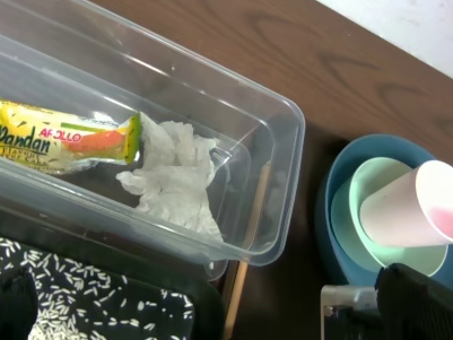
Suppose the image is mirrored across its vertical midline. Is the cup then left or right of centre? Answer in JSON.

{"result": "left"}

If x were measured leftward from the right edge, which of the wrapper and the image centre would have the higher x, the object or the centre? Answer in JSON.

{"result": "the object"}

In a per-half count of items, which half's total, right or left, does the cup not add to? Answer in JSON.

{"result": "left"}

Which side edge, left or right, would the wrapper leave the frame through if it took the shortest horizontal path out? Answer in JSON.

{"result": "left"}

